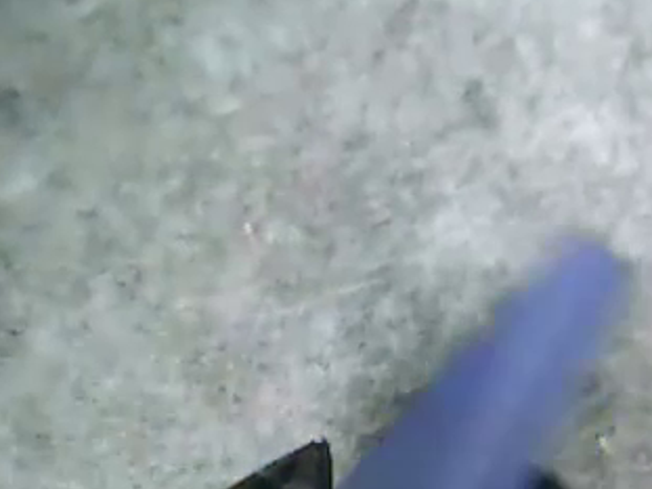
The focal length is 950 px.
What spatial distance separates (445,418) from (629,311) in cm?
2.7

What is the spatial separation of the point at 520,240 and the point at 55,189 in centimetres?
5.5

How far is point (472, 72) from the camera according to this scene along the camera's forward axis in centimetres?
10.4

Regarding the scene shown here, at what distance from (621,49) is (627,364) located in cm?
4.0

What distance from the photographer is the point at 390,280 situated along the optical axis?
116mm

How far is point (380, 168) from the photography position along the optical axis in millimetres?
110

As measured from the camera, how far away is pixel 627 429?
4.84 inches

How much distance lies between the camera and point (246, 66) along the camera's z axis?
106mm

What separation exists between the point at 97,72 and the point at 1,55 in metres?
0.010

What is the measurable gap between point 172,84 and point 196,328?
0.032 metres

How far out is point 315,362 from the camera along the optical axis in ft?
0.403

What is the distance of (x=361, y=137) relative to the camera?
0.108m

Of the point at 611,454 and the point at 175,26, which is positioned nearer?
the point at 175,26

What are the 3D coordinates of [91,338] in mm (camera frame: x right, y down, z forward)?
(-30, 12, 125)

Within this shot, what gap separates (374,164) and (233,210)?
0.018 meters

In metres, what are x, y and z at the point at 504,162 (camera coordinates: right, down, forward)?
(0.020, -0.009, 0.108)

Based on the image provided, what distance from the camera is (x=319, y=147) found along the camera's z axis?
0.109 meters

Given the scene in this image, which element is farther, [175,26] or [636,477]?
[636,477]

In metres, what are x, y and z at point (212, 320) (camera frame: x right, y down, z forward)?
(-0.014, 0.010, 0.121)

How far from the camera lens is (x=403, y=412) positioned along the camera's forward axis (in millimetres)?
125
